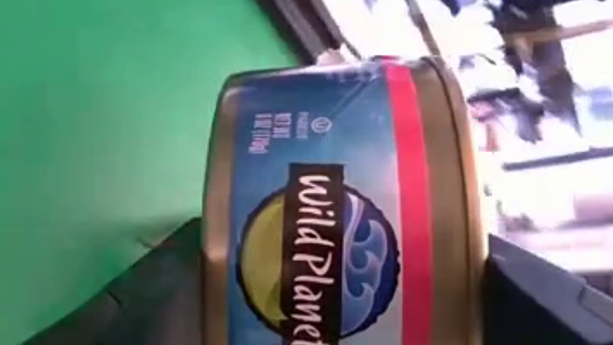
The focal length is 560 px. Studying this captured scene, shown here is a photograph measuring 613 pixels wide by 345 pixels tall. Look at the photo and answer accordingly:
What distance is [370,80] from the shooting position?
9.5cm

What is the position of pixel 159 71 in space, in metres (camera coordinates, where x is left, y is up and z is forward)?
(0.090, 0.062, 0.338)

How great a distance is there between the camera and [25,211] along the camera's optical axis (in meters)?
0.244

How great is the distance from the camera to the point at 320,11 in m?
0.515

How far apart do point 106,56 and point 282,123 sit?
241mm

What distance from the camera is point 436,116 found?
0.090 m

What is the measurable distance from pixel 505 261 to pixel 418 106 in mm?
27

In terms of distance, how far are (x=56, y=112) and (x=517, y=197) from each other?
4.065m

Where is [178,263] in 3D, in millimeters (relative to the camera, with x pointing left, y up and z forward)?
(19, -13, 84)

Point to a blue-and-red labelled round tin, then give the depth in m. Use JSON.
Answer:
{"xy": [341, 266], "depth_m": 0.083}

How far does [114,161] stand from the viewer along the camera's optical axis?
29.5cm

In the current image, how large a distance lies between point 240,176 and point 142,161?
0.240m

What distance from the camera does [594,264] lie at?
233.9cm

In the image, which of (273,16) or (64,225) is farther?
(273,16)

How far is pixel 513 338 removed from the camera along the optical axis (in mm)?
77

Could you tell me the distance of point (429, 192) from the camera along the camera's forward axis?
8.5 centimetres

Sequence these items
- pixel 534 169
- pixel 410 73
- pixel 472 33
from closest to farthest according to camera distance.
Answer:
pixel 410 73
pixel 472 33
pixel 534 169

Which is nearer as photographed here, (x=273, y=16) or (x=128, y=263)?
(x=128, y=263)
